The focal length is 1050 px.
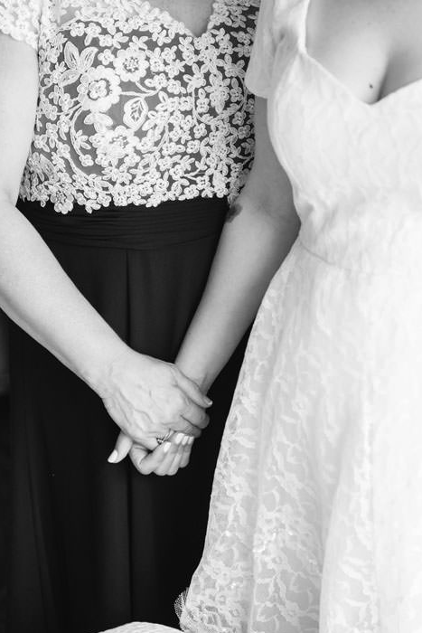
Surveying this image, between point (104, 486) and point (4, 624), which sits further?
point (4, 624)

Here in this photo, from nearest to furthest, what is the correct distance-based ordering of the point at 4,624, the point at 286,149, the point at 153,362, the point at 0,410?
the point at 286,149 < the point at 153,362 < the point at 4,624 < the point at 0,410

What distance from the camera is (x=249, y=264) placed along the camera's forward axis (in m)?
1.63

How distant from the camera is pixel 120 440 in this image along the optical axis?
1646 mm

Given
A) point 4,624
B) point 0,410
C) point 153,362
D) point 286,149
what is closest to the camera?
point 286,149

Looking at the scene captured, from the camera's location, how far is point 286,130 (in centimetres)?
131

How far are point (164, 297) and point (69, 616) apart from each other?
2.06 feet

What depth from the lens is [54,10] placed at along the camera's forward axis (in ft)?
5.05

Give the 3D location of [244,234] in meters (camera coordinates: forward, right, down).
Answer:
(1.63, 0.05, -0.13)

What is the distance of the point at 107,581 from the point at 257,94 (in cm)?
84

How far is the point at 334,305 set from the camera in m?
1.32

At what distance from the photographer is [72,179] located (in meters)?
1.60

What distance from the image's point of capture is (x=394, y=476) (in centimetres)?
126

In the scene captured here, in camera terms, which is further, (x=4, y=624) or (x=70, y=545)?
(x=4, y=624)

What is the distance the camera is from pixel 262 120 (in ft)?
5.03

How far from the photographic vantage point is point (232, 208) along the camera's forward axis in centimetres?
166

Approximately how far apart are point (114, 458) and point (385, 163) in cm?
68

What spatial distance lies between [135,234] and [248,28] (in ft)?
1.20

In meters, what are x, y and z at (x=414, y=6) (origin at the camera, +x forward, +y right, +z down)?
(1.25, 0.24, -0.36)

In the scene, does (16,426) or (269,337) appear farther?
(16,426)

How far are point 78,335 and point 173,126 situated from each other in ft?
1.14

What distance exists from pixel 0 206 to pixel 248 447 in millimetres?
496

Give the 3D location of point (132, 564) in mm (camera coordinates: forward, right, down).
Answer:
(1779, -134, 422)
